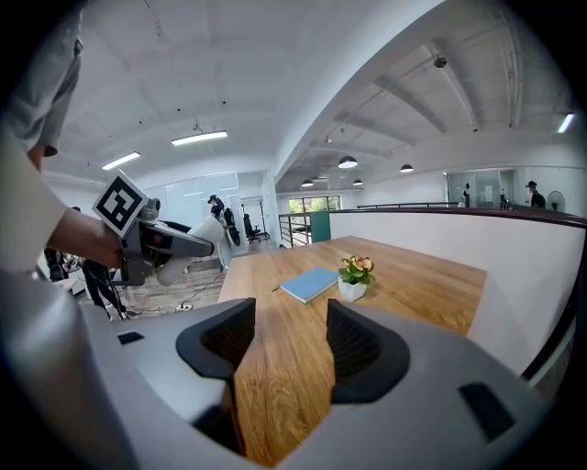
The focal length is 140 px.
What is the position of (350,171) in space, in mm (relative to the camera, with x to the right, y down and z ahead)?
(2627, -2850, 5878)

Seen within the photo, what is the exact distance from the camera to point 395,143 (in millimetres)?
4154

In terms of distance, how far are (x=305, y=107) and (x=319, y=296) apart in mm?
2357

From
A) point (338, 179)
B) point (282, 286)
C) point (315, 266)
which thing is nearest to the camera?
point (282, 286)

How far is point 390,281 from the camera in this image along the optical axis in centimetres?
44.4

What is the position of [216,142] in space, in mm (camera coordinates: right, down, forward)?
(-2224, -2566, 3244)

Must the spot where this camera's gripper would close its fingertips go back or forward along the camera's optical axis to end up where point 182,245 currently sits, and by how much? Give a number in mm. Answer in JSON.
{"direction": "forward", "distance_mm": 59}

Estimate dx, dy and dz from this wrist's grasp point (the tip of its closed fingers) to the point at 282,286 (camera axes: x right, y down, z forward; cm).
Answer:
(-4.1, 15.8, 40.3)

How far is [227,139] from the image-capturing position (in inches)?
130.80

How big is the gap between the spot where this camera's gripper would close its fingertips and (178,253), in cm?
17.1

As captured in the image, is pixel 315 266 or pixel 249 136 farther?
pixel 249 136

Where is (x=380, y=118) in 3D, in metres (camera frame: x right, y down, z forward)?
(2.533, -3.354, 2.999)

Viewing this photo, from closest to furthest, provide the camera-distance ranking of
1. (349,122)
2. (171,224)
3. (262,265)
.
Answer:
(171,224) < (262,265) < (349,122)

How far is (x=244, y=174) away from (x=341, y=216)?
3.788 m

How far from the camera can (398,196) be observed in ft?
17.172

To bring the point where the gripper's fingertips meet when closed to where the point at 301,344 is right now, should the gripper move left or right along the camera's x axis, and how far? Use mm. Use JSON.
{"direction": "right", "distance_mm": 22}

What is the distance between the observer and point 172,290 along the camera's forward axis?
1930mm

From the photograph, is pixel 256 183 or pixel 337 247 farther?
pixel 256 183

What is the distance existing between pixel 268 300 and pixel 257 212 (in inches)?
204.73

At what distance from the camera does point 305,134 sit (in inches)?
72.98

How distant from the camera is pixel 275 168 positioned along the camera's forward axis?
12.715ft

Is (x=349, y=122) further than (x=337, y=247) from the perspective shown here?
Yes

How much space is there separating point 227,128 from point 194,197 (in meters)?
2.178

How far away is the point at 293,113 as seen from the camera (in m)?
2.073

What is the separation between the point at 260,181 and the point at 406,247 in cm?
470.2

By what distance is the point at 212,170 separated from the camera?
3.429 m

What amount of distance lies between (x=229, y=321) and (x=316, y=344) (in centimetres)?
29.6
